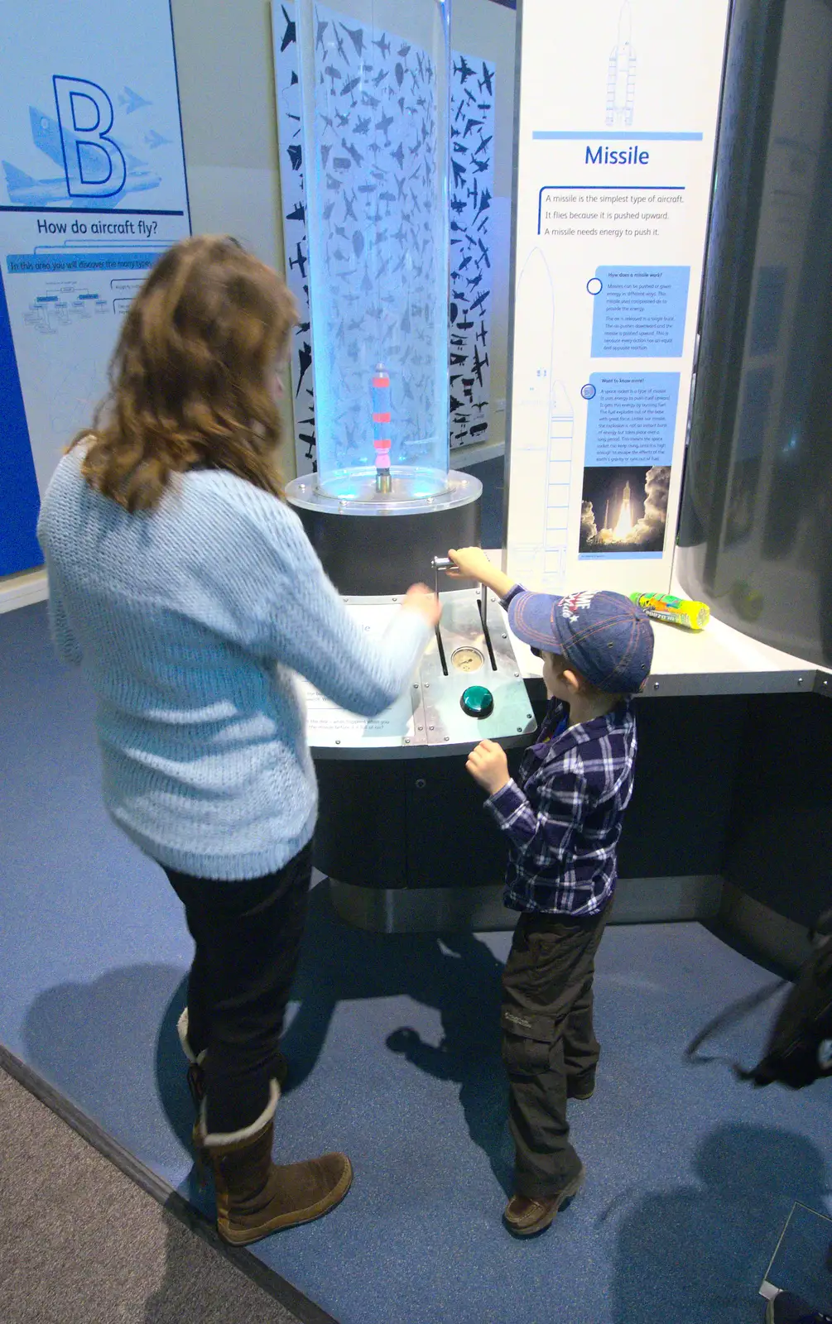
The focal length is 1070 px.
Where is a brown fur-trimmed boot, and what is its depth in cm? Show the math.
Pixel: (266, 1182)
Opposite edges: (198, 1153), (337, 1204)
Size in the image = √((337 − 198)² + (1204 − 1153)²) = 148 px
True size ≈ 24.9 cm
Depth = focal length × true size ÷ size in the image = 1070 × 24.9 ÷ 148 = 180.0 cm
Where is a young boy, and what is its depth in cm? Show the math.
Pixel: (560, 865)
Opposite edges: (538, 1230), (575, 595)
Size in the image = √((575 − 538)² + (1230 − 595)²) = 636 px
True size ≈ 104.3 cm
Depth = focal length × true size ÷ size in the image = 1070 × 104.3 ÷ 636 = 175.5 cm
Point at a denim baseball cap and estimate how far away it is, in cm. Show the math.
Pixel: (589, 635)
Opposite edges: (510, 602), (651, 661)
Size in the image = √((651 − 510)² + (661 − 602)²) = 153 px
True size ≈ 23.7 cm
Depth = focal length × true size ÷ size in the image = 1070 × 23.7 ÷ 153 = 165.7 cm
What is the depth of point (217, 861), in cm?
147.8
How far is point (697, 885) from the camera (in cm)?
257.0
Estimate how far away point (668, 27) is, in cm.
187.5
